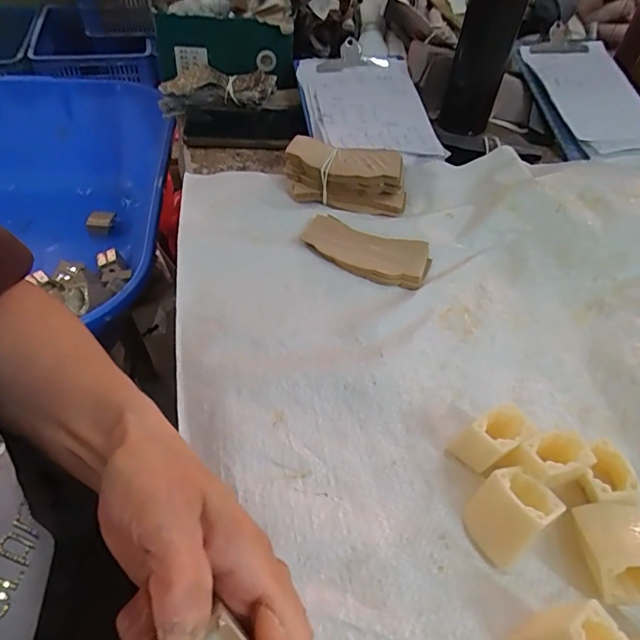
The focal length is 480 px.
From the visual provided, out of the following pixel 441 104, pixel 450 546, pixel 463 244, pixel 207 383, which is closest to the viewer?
pixel 450 546

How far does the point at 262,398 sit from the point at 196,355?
0.062m

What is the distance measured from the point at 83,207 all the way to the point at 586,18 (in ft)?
3.041

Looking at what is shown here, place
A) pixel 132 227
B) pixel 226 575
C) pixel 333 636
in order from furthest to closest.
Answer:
pixel 132 227, pixel 333 636, pixel 226 575

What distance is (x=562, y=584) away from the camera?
25.8cm

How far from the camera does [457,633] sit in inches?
9.22

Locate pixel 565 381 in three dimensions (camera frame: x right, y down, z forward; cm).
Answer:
(18.6, 4.6, 36.0)

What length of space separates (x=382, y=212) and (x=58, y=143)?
68.3cm

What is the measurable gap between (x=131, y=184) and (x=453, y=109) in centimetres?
57.3

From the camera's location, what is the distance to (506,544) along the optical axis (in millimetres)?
255

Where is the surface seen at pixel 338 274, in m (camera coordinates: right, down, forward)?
(0.016, -0.039, 0.415)

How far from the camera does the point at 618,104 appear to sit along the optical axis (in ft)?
2.114

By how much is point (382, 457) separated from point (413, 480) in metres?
0.023

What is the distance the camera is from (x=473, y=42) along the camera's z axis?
0.524 metres

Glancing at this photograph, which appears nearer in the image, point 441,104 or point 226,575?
point 226,575

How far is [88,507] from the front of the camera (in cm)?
28.9

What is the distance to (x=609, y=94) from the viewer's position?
0.623 metres

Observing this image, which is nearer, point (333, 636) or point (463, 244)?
point (333, 636)

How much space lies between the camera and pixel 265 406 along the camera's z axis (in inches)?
12.43

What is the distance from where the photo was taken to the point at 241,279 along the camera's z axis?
1.283 feet

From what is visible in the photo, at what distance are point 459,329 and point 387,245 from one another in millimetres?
103

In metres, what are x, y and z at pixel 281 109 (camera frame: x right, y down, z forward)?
(-0.049, -0.268, 0.605)

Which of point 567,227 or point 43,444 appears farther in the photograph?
point 567,227
